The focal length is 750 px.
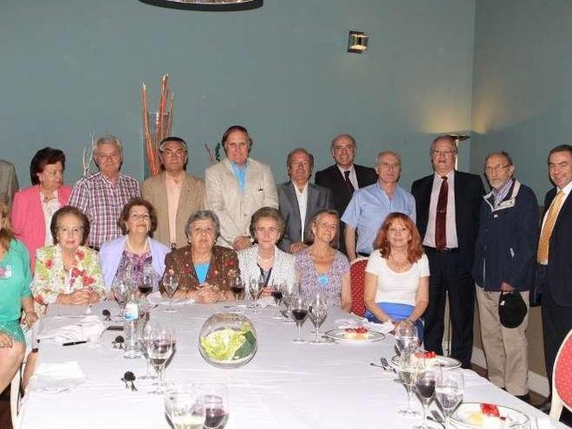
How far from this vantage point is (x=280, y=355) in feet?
8.87

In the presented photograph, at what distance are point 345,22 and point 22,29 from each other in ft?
9.21

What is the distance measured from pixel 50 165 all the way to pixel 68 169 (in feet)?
4.38

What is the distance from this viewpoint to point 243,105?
21.6ft

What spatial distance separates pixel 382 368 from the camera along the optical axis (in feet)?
8.32

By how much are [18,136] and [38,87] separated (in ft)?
1.47

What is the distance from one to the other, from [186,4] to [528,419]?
257cm

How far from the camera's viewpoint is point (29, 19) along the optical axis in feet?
20.3

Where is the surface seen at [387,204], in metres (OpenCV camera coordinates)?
(0.72, -0.07, 5.29)

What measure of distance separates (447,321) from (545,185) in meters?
1.53

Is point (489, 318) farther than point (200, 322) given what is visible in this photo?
Yes

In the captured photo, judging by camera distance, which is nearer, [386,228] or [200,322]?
[200,322]

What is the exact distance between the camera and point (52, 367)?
2.38 metres

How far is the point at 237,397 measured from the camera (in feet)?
7.16

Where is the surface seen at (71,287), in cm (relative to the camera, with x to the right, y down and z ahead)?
(-114, 39, 394)

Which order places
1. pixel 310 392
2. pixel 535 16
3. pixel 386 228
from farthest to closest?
pixel 535 16 > pixel 386 228 > pixel 310 392

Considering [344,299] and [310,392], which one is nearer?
[310,392]

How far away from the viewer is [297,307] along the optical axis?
292cm

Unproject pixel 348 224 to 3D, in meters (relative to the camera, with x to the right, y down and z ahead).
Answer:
(0.45, 0.07, 5.40)

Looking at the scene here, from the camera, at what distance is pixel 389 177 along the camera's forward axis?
17.4ft

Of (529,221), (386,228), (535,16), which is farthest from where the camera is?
(535,16)

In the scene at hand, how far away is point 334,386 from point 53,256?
7.14 feet

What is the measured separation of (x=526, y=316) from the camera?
16.3 ft
